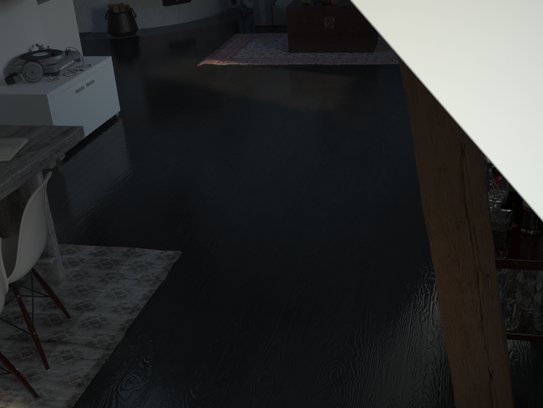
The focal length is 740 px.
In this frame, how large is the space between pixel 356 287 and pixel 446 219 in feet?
6.26

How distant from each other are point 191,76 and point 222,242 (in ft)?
11.9

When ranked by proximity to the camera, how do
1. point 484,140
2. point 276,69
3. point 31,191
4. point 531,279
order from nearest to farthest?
point 484,140 < point 531,279 < point 31,191 < point 276,69

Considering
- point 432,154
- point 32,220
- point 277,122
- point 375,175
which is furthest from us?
point 277,122

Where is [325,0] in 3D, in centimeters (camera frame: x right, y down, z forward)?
(57, -215, 784)

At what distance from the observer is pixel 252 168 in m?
5.12

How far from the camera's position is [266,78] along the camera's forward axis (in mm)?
7191

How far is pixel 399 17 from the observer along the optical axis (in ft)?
2.58

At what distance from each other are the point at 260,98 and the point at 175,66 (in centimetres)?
162

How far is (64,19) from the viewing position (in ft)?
21.9

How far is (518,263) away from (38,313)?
2326 millimetres

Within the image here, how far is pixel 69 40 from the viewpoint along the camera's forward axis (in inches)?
267

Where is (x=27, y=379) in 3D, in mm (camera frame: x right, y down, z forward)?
(-1024, 740, 3147)

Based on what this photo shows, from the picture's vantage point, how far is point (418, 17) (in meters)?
0.78

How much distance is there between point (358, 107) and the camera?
6178mm

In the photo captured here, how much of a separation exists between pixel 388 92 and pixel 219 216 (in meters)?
2.67

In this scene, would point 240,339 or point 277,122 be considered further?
point 277,122

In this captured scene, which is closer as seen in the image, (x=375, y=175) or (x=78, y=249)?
(x=78, y=249)

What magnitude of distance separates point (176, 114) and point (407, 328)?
143 inches

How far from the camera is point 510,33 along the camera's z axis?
767 millimetres

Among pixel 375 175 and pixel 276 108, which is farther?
pixel 276 108

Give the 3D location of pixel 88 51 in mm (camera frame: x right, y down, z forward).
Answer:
(-2126, -1777, 8752)

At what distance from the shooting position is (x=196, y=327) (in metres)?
3.42
